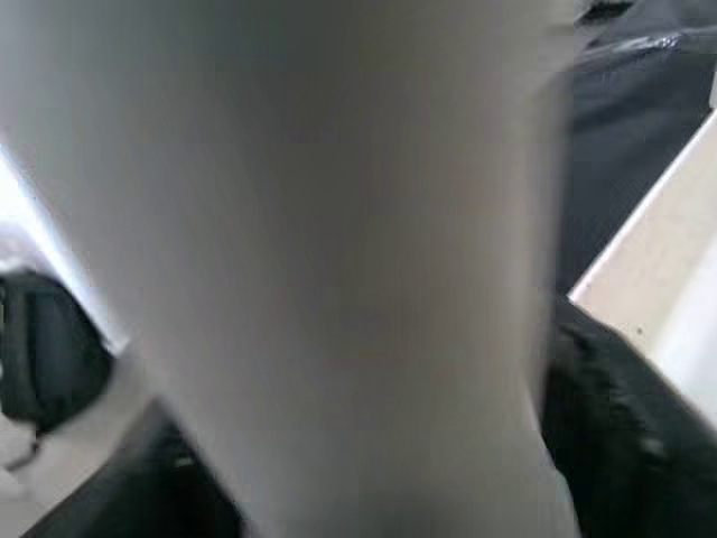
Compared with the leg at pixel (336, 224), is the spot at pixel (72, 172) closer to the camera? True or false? False.
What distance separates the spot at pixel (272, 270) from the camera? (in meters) 0.052
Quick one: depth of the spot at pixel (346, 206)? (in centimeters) 5.0
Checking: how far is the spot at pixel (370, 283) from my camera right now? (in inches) 2.1
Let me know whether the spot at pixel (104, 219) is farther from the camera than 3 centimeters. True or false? True.
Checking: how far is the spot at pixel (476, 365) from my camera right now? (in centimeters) 6.2
